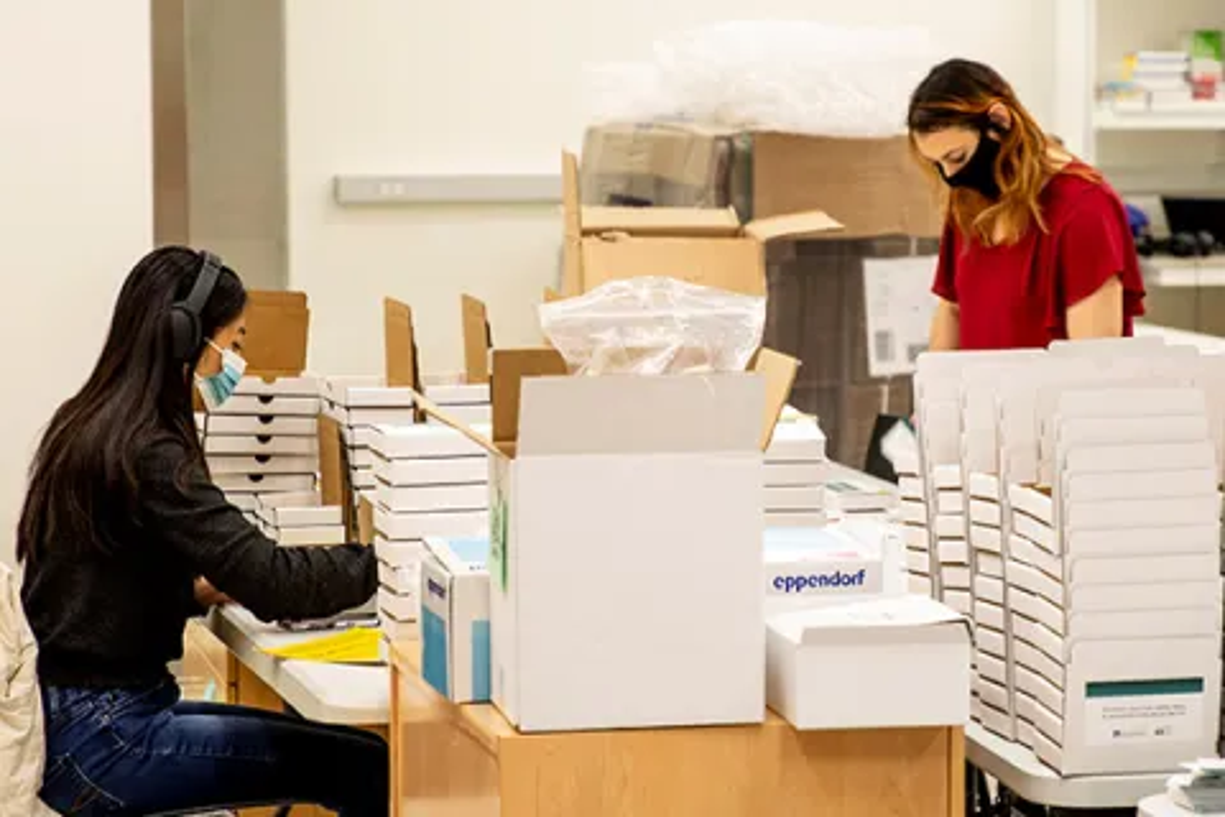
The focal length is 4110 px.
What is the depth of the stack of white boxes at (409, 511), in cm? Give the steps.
Opposite edges: (411, 423), (409, 632)
Actual size ≈ 30.1 cm
Size in the image = √((411 − 409)² + (632 − 423)²) = 209 px
Distance from the camera = focal length × actual size ÷ size in the image = 4110 × 30.1 ÷ 209 = 591.9 cm
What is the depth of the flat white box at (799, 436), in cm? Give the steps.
Opposite edges: (765, 451), (825, 451)
Actual size ≈ 9.1 cm
Size in the image = 825 − 765 = 60 px
Distance from the camera = focal length × actual size ÷ size in the image = 4110 × 9.1 ÷ 60 = 623.4 cm
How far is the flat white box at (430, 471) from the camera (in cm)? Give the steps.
Opposite edges: (373, 473), (488, 469)
Actual size ≈ 16.5 cm
Size in the image = √((488 − 373)² + (473 − 469)²) = 115 px
Distance from the camera = focal length × actual size ÷ size in the image = 4110 × 16.5 ÷ 115 = 589.7 cm
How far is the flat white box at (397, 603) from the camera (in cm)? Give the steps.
Opposite edges: (375, 603), (418, 603)
Actual size ≈ 6.0 cm
Size in the image = 418 − 375 = 43 px
Distance from the camera = focal length × actual size ÷ size in the image = 4110 × 6.0 ÷ 43 = 573.5 cm
